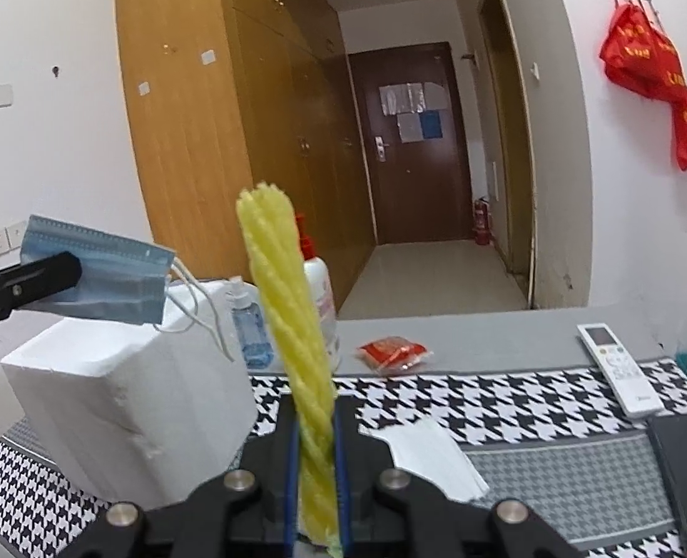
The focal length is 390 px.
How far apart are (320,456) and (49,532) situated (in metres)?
0.36

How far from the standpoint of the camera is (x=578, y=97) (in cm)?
103.9

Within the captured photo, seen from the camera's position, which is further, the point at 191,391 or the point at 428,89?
the point at 428,89

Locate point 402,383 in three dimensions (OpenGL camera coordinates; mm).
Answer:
(69, -120, -430)

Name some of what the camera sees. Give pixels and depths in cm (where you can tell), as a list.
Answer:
- red packet (393, 353): 45.4 cm
- pump bottle (321, 300)
- yellow foam net sleeve (293, 331)
- small blue bottle (249, 328): 50.5 cm
- white remote (618, 369): 33.9 cm
- box (127, 400): 21.6 cm

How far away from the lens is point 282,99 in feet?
5.99

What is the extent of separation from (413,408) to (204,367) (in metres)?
0.22

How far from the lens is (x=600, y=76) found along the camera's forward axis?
941 millimetres

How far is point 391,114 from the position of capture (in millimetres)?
3588

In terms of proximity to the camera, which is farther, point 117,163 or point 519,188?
point 519,188

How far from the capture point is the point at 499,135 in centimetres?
257.5

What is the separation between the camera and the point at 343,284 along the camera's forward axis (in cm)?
270.4

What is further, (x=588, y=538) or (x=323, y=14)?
(x=323, y=14)

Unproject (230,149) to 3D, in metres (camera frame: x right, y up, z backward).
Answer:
(-0.447, 0.532, -1.446)

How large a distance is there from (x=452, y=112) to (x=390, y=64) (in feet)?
2.54

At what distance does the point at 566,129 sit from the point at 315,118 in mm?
1585

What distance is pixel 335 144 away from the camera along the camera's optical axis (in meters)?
2.78

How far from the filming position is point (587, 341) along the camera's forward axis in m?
0.41
